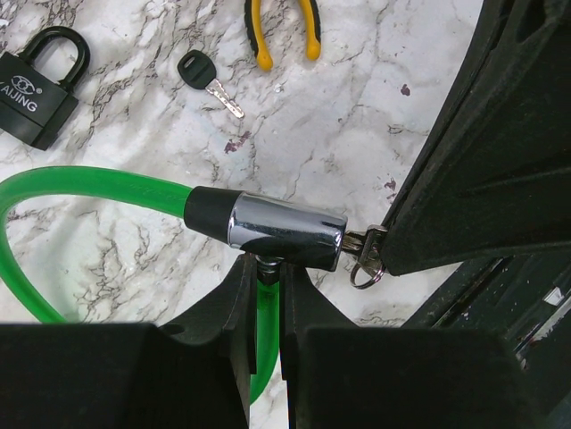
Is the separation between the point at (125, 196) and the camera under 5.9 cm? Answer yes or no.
No
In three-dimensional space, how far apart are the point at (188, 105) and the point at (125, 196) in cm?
From the point at (188, 105) to the point at (125, 196) it is 16.7 cm.
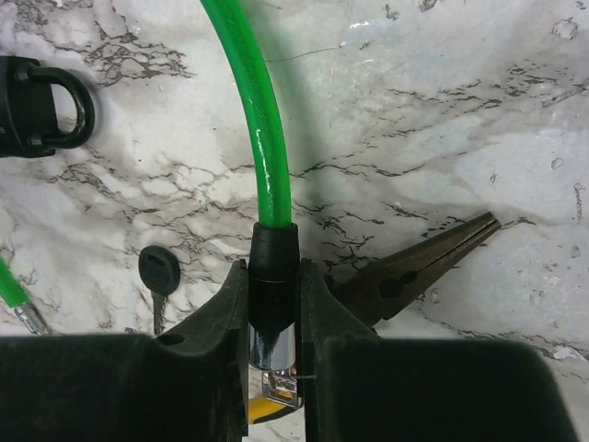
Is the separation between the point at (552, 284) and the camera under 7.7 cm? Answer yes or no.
No
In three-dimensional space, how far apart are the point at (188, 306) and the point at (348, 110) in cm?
From the point at (188, 306) to the point at (348, 110) it is 14.0 cm.
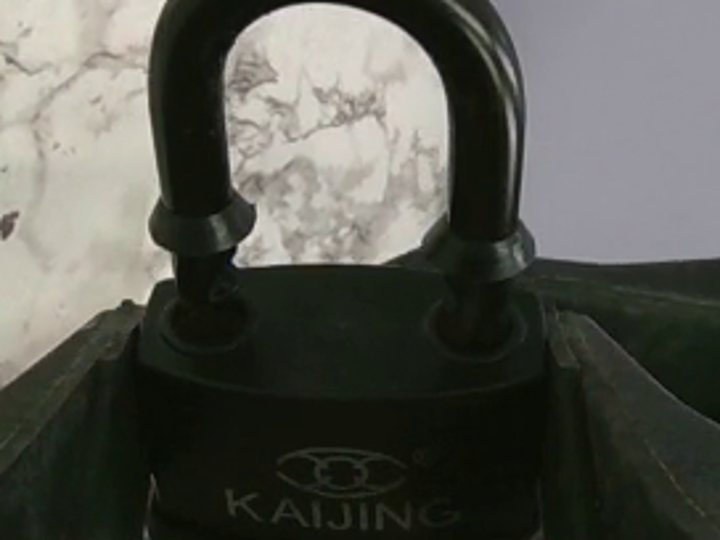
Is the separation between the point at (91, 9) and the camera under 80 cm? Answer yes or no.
Yes
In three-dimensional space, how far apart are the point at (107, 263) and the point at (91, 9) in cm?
From the point at (107, 263) to the point at (91, 9) it is 9.6 cm.
